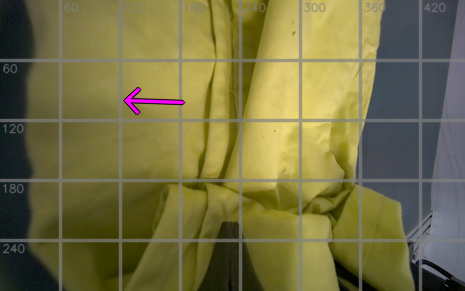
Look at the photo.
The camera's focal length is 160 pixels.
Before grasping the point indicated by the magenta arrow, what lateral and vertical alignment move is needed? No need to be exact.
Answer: 5 cm to the left / 7 cm up
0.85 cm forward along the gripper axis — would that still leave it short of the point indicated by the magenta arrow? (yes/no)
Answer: yes
